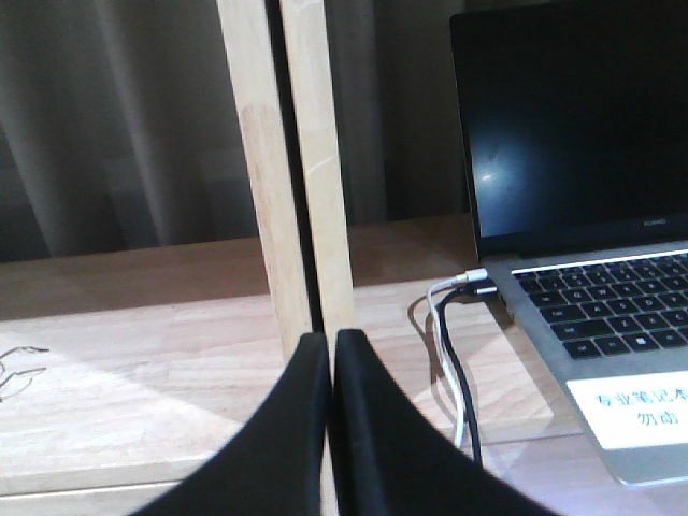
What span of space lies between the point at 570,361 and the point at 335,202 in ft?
0.642

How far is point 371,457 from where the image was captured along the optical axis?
0.071 meters

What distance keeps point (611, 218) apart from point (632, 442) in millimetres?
232

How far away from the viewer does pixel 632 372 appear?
0.326m

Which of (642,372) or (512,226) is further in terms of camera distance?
(512,226)

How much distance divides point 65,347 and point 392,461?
0.426 m

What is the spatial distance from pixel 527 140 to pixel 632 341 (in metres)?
0.189

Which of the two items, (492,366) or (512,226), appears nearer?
(492,366)

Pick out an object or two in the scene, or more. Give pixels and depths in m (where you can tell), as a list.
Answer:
- white cable [448, 371]
- pale upright post [282, 161]: 0.239 m

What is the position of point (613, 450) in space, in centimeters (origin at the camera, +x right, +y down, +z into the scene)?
(14.5, 11.2, 27.9)

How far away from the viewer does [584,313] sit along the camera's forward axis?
14.99 inches

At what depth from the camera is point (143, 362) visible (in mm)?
400

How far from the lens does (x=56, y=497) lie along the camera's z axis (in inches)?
12.61

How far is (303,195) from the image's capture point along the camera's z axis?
259 mm

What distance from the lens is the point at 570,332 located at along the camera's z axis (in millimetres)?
363

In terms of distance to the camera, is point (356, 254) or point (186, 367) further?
point (356, 254)

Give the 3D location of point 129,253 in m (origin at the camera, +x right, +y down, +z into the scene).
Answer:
(-0.223, 0.020, 0.585)

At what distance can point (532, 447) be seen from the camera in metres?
0.327
